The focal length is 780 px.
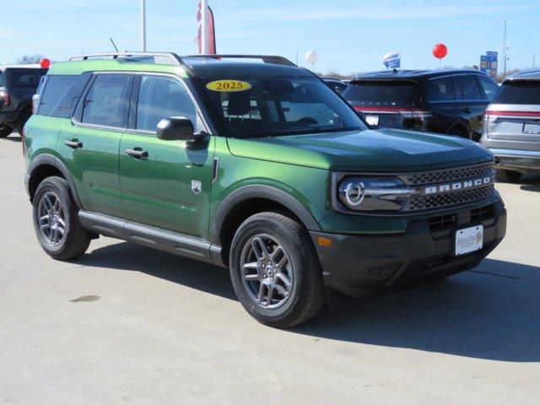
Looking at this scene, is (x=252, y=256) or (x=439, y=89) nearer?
(x=252, y=256)

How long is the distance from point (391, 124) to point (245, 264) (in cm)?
726

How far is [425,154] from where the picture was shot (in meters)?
5.05

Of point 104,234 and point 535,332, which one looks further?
point 104,234

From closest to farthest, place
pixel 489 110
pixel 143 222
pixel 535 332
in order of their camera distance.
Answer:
pixel 535 332
pixel 143 222
pixel 489 110

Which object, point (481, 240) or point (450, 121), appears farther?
point (450, 121)

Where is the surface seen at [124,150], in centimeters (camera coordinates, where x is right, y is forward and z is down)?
(-114, 612, -41)

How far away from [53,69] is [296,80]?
96.4 inches

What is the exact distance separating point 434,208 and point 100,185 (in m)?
2.81

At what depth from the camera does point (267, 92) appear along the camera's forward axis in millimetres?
5988

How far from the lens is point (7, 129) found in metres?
21.3

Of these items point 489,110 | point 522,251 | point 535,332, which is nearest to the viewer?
point 535,332

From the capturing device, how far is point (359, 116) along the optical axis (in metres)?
6.54

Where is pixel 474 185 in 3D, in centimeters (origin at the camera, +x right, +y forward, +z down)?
(139, 534, -12)

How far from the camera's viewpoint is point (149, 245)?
19.9ft

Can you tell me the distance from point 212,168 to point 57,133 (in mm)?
2077

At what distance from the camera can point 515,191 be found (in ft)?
35.9

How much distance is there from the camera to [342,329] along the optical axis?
517cm

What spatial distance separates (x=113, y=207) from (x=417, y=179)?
2618 mm

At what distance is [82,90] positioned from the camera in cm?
685

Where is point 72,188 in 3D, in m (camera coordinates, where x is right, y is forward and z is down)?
(-1.71, 6.77, -0.12)

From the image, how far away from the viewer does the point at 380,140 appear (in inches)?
214

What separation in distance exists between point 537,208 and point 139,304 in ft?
18.4
